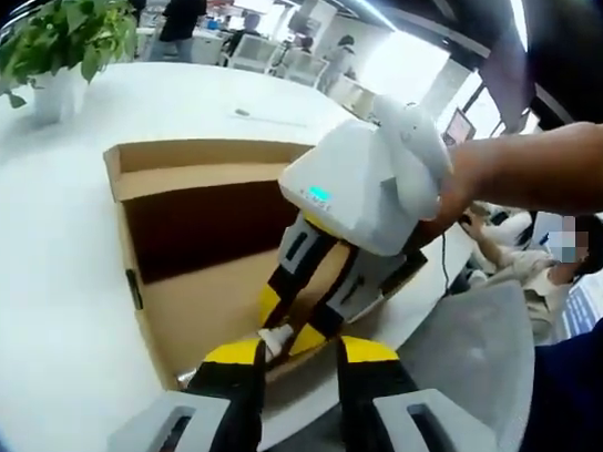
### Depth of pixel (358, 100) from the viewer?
399.6 cm

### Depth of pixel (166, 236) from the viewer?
19.1 cm

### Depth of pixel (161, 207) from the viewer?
17.0 cm

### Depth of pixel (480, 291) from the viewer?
32.1 cm

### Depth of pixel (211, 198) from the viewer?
20.0 cm

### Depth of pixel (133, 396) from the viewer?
11.4 cm

